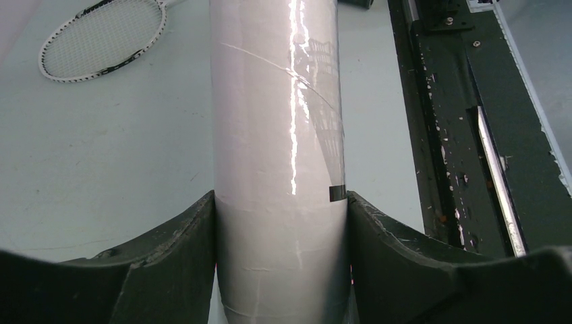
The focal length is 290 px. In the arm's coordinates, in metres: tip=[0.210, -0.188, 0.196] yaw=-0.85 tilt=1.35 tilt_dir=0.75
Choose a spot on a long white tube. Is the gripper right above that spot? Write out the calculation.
Long white tube: pixel (276, 114)
Spot straight below the gripper: (284, 197)
Gap right in the image ≈ 0.006 m (measured parallel to the ground, though from here the point appears left of the landing spot)
Gap up in the image ≈ 0.013 m
Image right, in the arm's axes = (cos(yaw), sin(yaw)) = (cos(-0.85), sin(-0.85)) = (0.660, -0.751)
Image up, in the arm's axes = (-sin(yaw), cos(yaw)) = (0.751, 0.660)
Move = gap right × image right + gap up × image up = 0.006 × (0.660, -0.751) + 0.013 × (0.751, 0.660) = (0.014, 0.004) m
New position = tip + move = (0.210, -0.188) + (0.014, 0.004) = (0.224, -0.184) m
Distance to move = √(0.014² + 0.004²) = 0.015 m
Lined up (within 0.02 m)? 0.015 < 0.02, so yes
